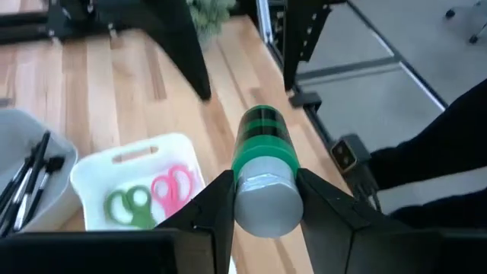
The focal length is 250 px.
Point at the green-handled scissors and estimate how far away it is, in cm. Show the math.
Location: (142, 221)
Endpoints: (106, 214), (150, 206)
Apparent size = sqrt((150 - 106)^2 + (214 - 206)^2) = 45 px
Physical size ≈ 5.7 cm
Distance from the camera = focal length * physical size / apparent size = 250 * 5.7 / 45 = 31.7 cm
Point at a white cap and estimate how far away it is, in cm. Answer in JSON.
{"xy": [268, 198], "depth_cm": 9.0}
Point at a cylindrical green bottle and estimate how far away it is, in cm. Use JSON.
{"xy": [266, 164], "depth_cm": 10.1}
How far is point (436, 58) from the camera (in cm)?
193.3
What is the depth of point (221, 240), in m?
0.073
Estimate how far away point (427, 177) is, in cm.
79.9
